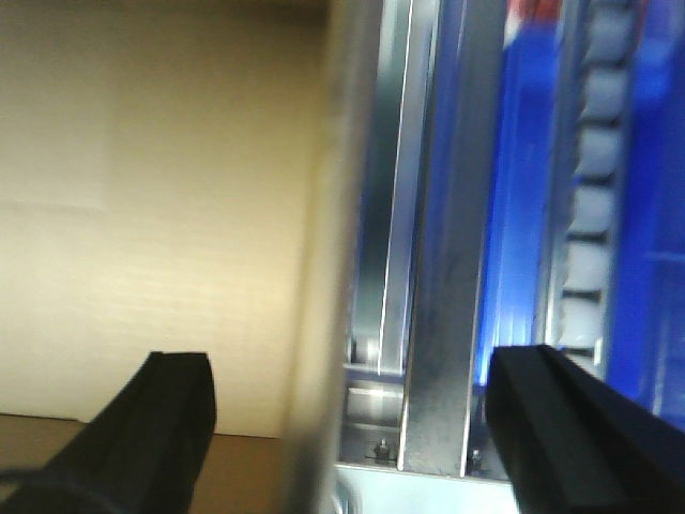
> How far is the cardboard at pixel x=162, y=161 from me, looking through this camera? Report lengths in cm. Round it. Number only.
31
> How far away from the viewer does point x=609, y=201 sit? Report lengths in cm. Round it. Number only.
32
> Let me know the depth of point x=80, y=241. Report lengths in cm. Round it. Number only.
31
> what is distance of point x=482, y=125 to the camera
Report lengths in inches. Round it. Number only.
13
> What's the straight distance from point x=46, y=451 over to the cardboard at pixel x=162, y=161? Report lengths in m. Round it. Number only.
0.17
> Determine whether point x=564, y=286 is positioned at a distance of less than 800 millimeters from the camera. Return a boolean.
True
